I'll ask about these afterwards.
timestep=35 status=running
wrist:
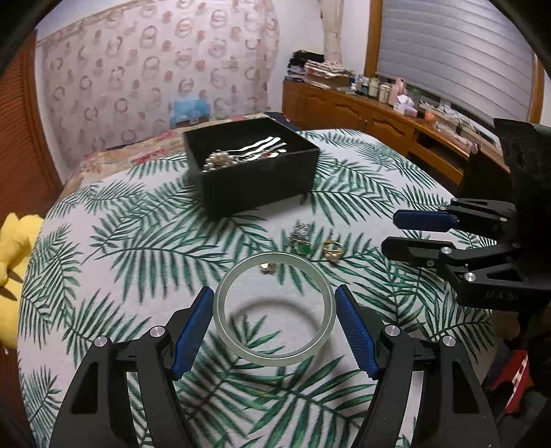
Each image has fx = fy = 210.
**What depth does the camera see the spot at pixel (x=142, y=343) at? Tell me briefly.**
Approximately 6.2 cm.

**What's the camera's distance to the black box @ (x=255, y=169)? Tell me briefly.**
About 18.8 cm from the camera.

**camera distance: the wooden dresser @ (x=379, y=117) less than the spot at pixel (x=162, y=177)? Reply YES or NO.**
NO.

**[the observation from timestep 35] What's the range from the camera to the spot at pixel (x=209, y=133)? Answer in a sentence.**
The camera is 25.4 cm from the spot at pixel (x=209, y=133).

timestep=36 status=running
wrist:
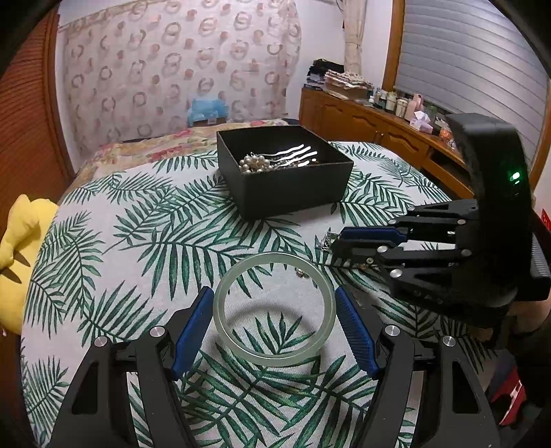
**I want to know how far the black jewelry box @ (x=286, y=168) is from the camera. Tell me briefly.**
18.6 cm or so.

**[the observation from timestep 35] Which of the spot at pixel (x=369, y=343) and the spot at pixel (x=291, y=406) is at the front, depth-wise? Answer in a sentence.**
I'd say the spot at pixel (x=369, y=343).

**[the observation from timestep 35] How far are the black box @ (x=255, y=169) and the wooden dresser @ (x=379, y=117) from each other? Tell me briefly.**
~136.2 cm

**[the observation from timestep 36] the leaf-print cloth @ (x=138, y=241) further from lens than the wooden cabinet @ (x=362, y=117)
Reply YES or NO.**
NO.

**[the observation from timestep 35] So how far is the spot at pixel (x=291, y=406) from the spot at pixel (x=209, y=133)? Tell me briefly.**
30.5 cm

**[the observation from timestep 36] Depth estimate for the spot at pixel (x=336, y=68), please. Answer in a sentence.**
Its depth is about 154.6 cm.

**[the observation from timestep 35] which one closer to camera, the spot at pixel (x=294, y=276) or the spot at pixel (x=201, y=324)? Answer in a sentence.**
That would be the spot at pixel (x=201, y=324).

